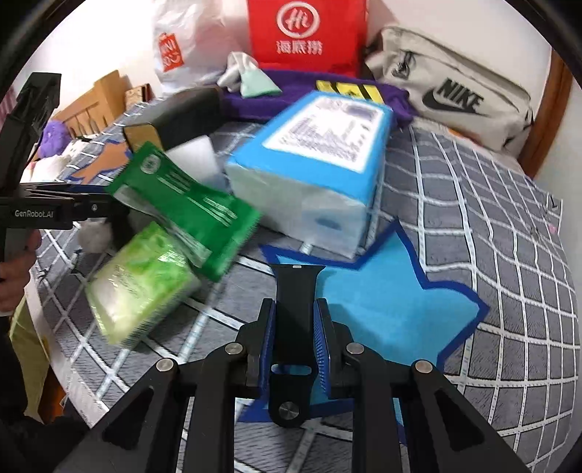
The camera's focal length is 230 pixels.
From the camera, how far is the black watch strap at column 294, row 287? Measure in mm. The depth is 126 mm.
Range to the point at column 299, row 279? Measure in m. About 0.129 m.
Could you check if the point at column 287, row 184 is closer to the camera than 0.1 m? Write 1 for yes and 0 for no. 0
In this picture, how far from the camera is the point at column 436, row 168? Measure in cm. About 20.9 cm.
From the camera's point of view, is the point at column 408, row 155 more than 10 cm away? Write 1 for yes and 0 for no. 1
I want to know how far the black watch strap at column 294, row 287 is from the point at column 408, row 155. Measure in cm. Best guess: 21.4 cm.
